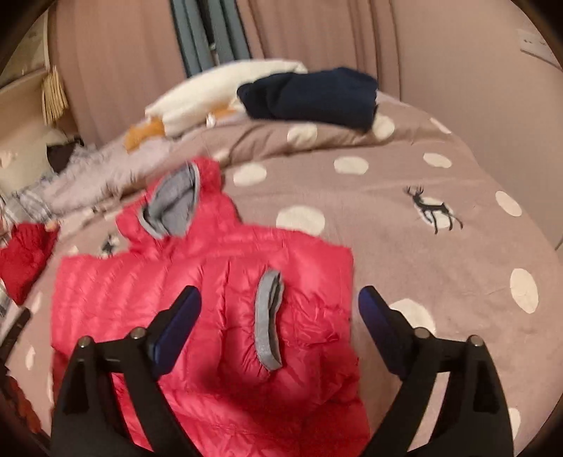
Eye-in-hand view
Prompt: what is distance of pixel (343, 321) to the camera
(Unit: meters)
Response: 0.152 m.

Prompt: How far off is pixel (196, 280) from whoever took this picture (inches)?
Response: 7.2 in.

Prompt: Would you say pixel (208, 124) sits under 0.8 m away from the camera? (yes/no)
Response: Yes.

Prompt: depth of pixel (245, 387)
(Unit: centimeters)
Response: 12.9 cm.

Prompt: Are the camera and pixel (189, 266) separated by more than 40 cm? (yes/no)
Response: No.

